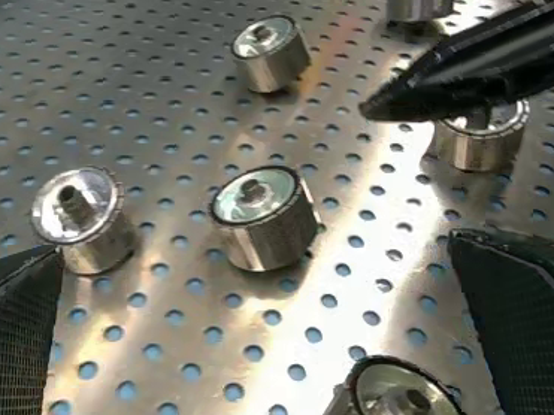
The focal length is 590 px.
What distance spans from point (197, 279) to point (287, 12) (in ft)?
0.710

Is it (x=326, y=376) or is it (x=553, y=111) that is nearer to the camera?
(x=326, y=376)

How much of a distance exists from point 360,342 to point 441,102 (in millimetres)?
96

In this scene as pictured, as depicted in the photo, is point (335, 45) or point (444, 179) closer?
point (444, 179)

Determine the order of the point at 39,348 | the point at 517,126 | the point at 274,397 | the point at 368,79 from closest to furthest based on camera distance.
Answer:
the point at 39,348, the point at 274,397, the point at 517,126, the point at 368,79

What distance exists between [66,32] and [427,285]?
26.0 centimetres

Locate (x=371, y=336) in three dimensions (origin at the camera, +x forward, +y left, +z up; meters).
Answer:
(0.230, -0.034, -0.048)

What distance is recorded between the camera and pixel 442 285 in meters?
0.249

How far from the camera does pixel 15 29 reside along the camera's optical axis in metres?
0.352

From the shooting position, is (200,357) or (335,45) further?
(335,45)

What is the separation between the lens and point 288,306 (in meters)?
0.236

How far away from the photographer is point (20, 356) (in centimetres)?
8.0

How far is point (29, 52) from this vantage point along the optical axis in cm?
33.6

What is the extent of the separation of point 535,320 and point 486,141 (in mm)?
202

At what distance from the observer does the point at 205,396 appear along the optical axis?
0.212 metres

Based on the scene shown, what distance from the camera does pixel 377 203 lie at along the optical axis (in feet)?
0.896

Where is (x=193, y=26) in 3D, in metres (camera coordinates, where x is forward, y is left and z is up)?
(0.369, 0.053, 0.116)

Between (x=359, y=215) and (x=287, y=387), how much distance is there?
0.285ft

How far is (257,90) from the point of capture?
321 millimetres

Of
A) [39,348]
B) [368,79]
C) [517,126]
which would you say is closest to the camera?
[39,348]

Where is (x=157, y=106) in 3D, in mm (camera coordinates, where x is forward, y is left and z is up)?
(311, 64, 54)

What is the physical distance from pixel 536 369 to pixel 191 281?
0.174 meters

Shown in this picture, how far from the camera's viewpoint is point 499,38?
0.170m
